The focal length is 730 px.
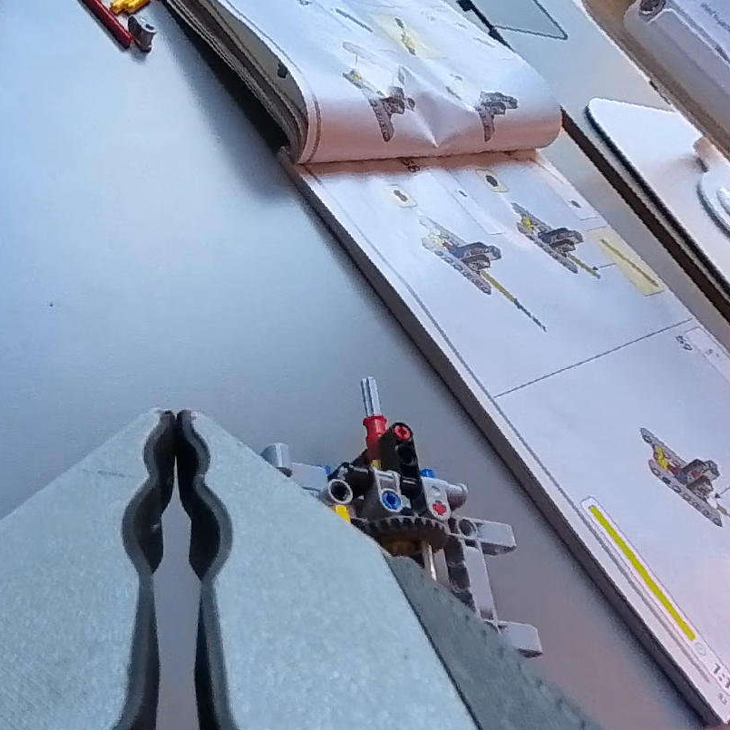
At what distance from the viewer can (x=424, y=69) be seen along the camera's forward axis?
0.42 metres

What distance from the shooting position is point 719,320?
47.3 cm

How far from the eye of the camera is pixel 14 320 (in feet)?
0.67

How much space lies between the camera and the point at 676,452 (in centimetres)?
35.0

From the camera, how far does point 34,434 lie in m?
0.18

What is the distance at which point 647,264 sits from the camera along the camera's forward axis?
1.480 ft

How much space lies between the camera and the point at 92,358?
0.699 ft

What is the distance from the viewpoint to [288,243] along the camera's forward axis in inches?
11.96

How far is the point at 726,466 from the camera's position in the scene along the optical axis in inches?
14.38
